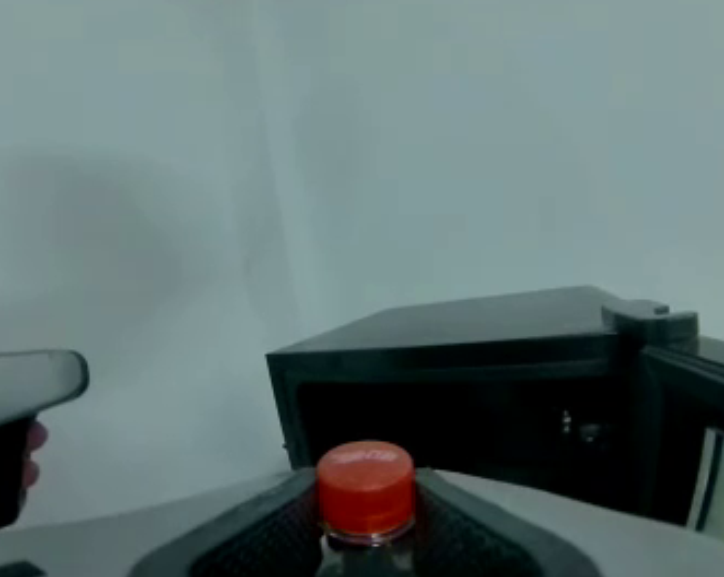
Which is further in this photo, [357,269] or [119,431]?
[357,269]

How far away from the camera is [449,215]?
573 mm

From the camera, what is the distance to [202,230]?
0.67m

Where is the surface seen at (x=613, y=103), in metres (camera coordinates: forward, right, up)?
(0.433, 0.413, 0.314)

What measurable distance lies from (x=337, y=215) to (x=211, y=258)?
29.1 cm

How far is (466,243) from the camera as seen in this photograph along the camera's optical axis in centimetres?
56.3

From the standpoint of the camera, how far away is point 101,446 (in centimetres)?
41.5

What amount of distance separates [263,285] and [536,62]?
0.70m

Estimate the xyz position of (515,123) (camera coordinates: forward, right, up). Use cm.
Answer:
(51.1, 26.1, 28.7)

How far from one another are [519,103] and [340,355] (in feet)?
1.71

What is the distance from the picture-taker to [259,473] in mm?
662

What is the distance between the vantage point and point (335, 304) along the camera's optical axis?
26.85 inches

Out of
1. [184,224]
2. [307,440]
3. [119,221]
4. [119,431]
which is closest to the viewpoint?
[307,440]

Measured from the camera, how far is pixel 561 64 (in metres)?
0.46

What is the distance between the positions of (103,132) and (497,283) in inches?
30.41

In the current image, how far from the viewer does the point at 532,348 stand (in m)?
0.23

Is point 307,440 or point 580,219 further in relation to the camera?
point 580,219

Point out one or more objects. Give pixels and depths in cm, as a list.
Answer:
- fridge (475, 383): 25.8 cm
- red cap (368, 488): 8.3 cm
